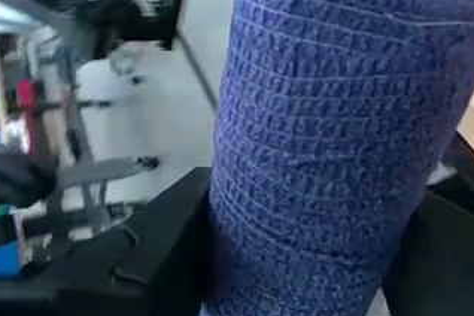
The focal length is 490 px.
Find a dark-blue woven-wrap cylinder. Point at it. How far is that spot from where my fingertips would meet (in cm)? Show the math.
Where the fingertips would meet: at (290, 186), depth ~ 10.9 cm
Dark-blue woven-wrap cylinder: at (364, 18), depth ~ 6.3 cm
Forward = object depth - fingertip depth = 6.3 - 10.9 = -4.6 cm
Right of the fingertips ~ 0.5 cm
Down from the fingertips ~ -2.9 cm
Straight-line distance = sqrt(forward**2 + right**2 + down**2) = sqrt((-4.6)**2 + 0.5**2 + (-2.9)**2) = 5.5 cm
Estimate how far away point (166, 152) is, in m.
2.965
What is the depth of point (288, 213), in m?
0.074
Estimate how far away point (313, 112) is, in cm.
6.8
